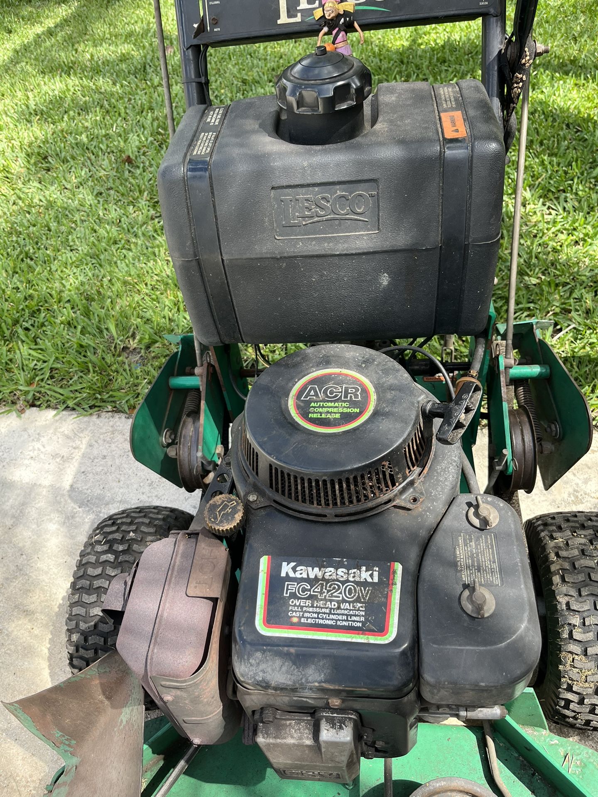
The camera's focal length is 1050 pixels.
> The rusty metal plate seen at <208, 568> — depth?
1.125 m.
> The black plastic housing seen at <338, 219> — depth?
1.228 m.
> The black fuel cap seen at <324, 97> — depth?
1.185 m.
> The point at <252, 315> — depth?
1.317 m.
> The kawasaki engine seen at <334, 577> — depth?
1.093 m.
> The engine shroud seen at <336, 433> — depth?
1.136 m.
